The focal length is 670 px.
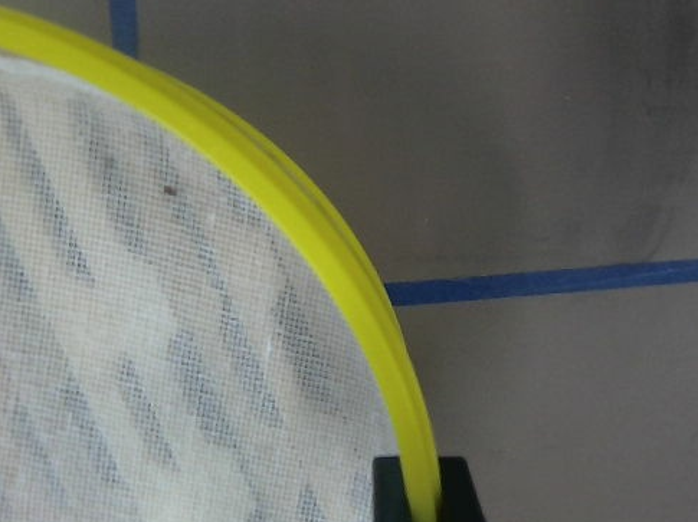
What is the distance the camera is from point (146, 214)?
6.97 inches

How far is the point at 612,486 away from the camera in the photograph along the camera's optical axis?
0.942 feet

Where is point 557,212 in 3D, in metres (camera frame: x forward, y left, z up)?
(0.271, -0.085, 0.020)

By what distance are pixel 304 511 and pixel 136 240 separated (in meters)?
0.087

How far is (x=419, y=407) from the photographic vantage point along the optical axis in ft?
0.445

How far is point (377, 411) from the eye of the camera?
6.72 inches

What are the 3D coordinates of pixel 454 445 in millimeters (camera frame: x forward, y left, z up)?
(282, -44, -78)

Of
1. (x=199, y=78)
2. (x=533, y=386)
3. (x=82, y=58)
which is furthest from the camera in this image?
(x=533, y=386)

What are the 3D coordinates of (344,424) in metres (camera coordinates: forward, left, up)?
(0.176, 0.001, -0.043)

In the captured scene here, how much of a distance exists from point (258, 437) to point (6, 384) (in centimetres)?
7.4

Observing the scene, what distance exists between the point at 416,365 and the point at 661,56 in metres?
0.160

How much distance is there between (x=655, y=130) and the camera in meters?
0.269

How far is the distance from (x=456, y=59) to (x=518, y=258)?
84 mm

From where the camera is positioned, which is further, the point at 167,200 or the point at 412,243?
the point at 412,243

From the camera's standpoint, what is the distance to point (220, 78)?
259 millimetres

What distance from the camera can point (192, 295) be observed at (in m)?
0.182

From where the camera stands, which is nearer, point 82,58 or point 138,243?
point 82,58

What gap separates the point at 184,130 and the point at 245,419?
91 millimetres

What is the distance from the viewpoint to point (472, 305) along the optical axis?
10.81 inches

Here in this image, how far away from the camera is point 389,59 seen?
0.260 meters

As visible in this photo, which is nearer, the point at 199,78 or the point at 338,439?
the point at 338,439

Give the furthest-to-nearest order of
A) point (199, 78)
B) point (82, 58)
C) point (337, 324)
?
point (199, 78) > point (337, 324) > point (82, 58)

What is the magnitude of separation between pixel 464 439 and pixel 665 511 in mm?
97
